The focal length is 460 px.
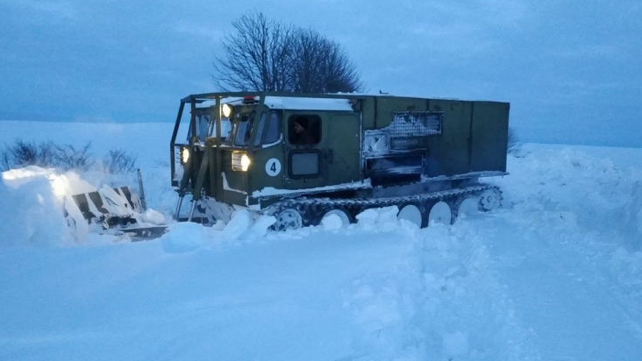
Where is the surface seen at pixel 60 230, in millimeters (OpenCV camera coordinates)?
(-4015, 765, 7168)

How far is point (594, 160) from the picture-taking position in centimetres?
2042

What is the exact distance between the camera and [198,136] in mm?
9795

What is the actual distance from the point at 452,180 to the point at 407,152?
6.20ft

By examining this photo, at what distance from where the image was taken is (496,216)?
10663mm

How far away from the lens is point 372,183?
377 inches

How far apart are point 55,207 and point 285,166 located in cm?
383

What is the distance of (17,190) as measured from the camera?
7166 millimetres

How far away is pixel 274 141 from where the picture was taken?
831 cm

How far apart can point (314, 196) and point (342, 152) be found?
1.04 metres

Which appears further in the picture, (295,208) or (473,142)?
(473,142)

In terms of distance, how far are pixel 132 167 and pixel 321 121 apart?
1267cm

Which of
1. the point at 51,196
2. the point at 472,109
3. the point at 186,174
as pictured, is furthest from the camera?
the point at 472,109

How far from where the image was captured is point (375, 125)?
948cm

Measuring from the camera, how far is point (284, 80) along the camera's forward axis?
813 inches

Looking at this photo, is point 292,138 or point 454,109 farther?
point 454,109

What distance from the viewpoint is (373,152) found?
951cm

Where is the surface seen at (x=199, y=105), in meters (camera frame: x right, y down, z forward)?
(-2.65, -1.64, 10.12)

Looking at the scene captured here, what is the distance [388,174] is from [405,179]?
60 cm

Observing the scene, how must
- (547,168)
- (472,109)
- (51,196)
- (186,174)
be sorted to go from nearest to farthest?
(51,196) < (186,174) < (472,109) < (547,168)

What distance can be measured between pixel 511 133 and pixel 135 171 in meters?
26.6

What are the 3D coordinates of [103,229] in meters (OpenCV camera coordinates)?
(-4.12, 0.92, 8.77)

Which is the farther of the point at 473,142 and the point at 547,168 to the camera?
the point at 547,168
